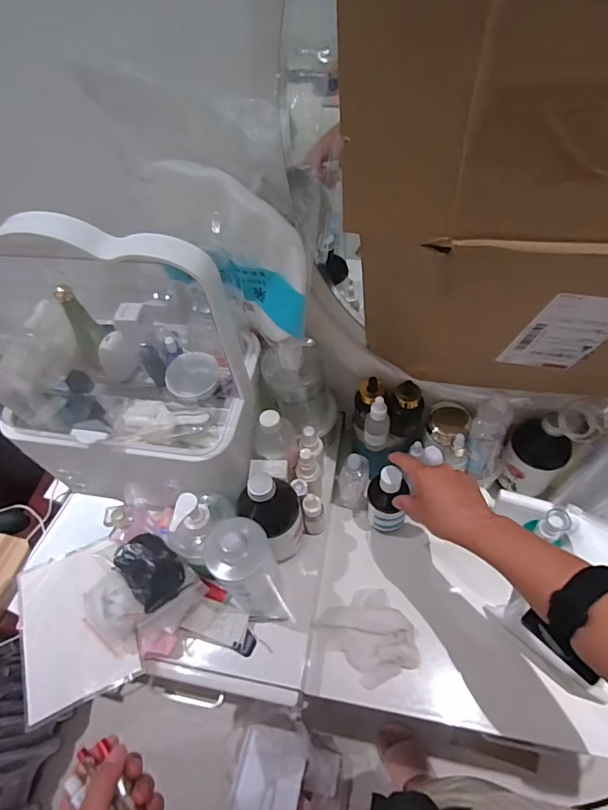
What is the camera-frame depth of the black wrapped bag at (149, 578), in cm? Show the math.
Edges: (132, 538), (172, 599)
Real span parallel to the image plane ~ 8.6 cm
Apparent span = sqrt((172 - 132)**2 + (599 - 538)**2) = 73 px
Focal length ~ 440 px
Distance = focal length * real span / apparent span = 440 * 8.6 / 73 = 51.8 cm
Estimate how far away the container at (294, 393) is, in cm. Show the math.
Edges: (287, 340), (323, 437)
Real span parallel to the image plane ~ 13.8 cm
Apparent span = sqrt((323 - 287)**2 + (437 - 340)**2) = 103 px
Distance = focal length * real span / apparent span = 440 * 13.8 / 103 = 59.0 cm
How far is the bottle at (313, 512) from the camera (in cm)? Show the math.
Edges: (311, 493), (316, 535)
Real span parallel to the image plane ~ 5.5 cm
Apparent span = sqrt((316 - 311)**2 + (535 - 493)**2) = 42 px
Distance = focal length * real span / apparent span = 440 * 5.5 / 42 = 57.6 cm
